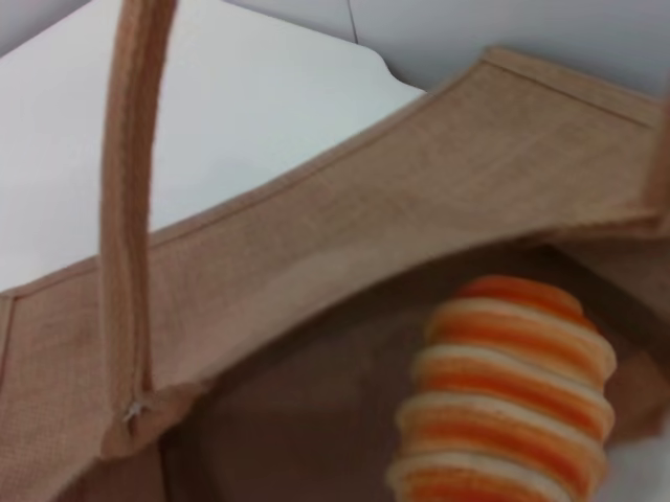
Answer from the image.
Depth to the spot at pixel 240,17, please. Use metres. approximately 0.618 metres
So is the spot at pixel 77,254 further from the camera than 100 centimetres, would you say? no
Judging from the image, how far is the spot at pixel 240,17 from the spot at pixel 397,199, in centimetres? approximately 32.6 centimetres
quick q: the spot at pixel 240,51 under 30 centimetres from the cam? no
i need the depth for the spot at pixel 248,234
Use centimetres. approximately 40.1 centimetres
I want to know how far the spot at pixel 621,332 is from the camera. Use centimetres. approximately 30.5 centimetres
